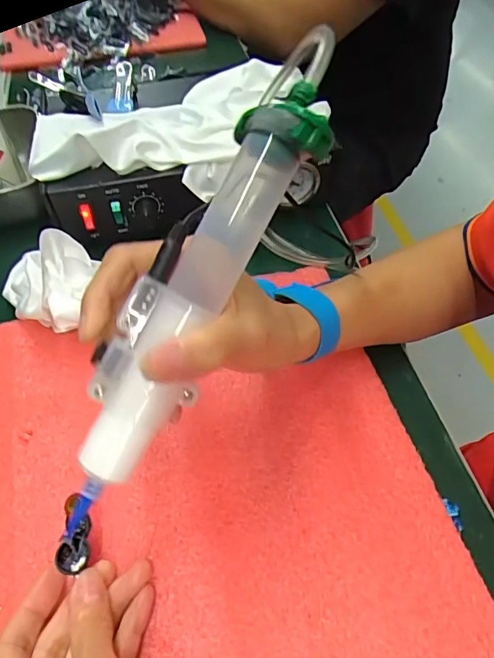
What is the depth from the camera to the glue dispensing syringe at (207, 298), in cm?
19.5
